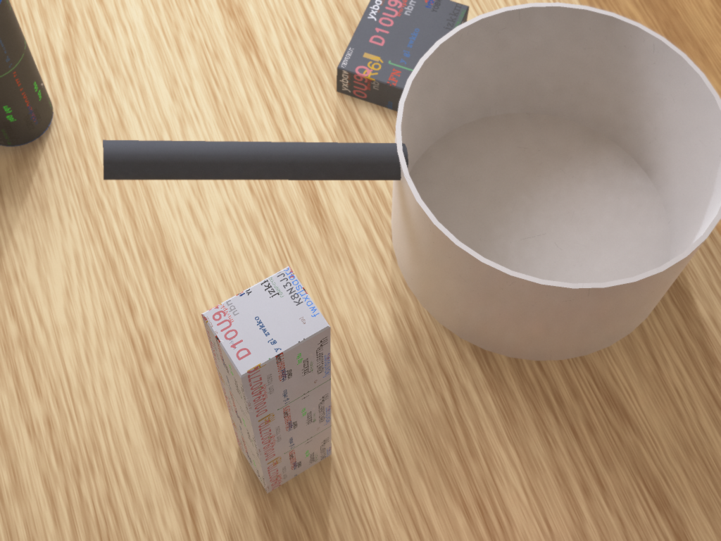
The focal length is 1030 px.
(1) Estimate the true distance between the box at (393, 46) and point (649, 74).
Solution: Approximately 182 mm.
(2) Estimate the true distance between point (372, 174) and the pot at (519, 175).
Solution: Approximately 164 mm.
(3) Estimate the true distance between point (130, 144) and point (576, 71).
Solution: Approximately 311 mm.
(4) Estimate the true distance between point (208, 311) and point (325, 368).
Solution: Approximately 71 mm.
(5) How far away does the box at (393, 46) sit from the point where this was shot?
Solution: Estimated at 741 mm.
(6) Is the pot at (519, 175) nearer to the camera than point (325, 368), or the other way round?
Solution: Point (325, 368), it seems.
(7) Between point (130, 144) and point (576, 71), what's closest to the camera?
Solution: Point (130, 144), I think.
